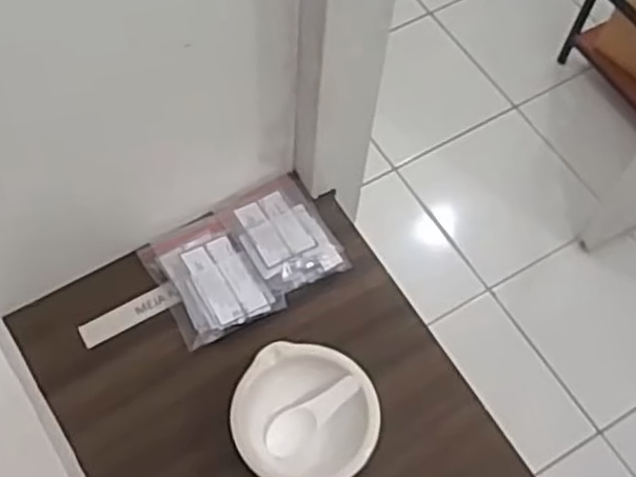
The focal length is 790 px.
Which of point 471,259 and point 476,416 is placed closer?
point 476,416

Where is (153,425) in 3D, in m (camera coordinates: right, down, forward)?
(-0.122, 0.138, 0.580)

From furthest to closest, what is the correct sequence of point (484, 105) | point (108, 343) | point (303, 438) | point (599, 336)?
point (484, 105) > point (599, 336) > point (108, 343) > point (303, 438)

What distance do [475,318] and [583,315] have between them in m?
0.20

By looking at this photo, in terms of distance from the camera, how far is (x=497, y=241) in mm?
1527

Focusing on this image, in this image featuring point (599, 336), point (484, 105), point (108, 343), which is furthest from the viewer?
point (484, 105)

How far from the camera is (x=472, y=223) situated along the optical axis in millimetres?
1536

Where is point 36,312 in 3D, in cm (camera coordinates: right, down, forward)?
(-22.4, 5.9, 62.2)

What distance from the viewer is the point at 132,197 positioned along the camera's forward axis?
639 mm

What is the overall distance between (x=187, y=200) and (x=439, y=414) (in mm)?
264

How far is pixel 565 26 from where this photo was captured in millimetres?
1787

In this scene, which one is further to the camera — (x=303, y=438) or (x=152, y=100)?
(x=152, y=100)

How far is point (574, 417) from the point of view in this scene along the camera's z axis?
140.5 centimetres

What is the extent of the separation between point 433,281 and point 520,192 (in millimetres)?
243

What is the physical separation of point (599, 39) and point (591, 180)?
0.30 m

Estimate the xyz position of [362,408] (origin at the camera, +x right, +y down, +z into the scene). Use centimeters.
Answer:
(3.1, 11.7, 54.8)

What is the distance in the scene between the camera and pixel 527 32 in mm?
1868

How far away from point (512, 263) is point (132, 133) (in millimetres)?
1023

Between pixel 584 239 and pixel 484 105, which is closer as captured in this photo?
pixel 584 239

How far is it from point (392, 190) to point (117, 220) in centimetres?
102.2

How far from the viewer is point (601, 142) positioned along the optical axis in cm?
173.8

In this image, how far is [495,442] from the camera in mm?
574

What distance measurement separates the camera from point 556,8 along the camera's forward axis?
1.84 m
